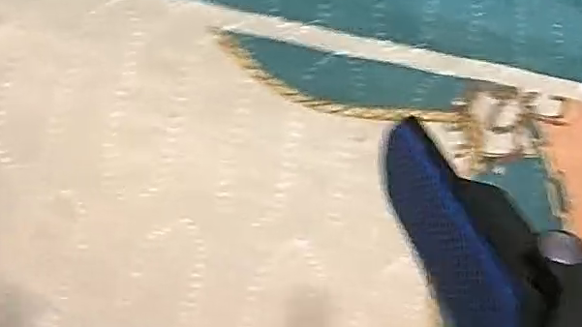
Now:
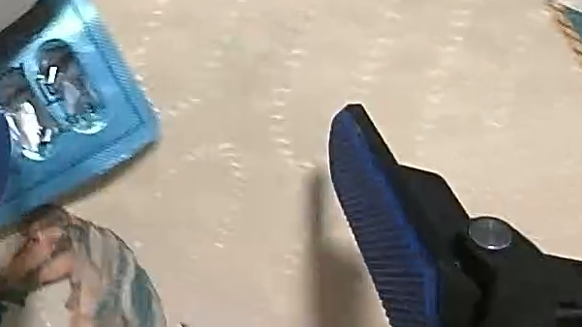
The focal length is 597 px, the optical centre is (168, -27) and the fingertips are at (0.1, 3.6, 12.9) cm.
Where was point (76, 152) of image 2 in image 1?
out of view
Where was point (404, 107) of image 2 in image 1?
[95, 120]
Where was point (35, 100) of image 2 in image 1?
out of view
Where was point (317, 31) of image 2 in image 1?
[22, 67]
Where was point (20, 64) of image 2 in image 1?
out of view
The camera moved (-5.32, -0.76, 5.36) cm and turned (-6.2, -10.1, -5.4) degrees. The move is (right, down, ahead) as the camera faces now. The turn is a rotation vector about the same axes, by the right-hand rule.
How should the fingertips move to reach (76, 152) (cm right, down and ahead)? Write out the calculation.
In image 1: out of view, so can't triangulate
Depth ≈ 13.5 cm
Right of the camera ≈ -2.2 cm
Down from the camera ≈ 4.2 cm
Offset = (right, down, depth) − fingertips = (-2.2, 4.2, 13.5) − (0.1, 3.6, 12.9) = (-2.3, 0.6, 0.6) cm
If I closed now, would that point be between the fingertips? maybe
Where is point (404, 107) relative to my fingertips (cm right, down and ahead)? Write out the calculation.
In image 1: (95, 120)
Lens distortion: too large to triangulate
Depth ≈ 13.7 cm
Right of the camera ≈ 5.8 cm
Down from the camera ≈ 3.3 cm
Offset = (right, down, depth) − fingertips = (5.8, 3.3, 13.7) − (0.1, 3.6, 12.9) = (5.7, -0.3, 0.8) cm
If I closed now, would that point be between the fingertips? no
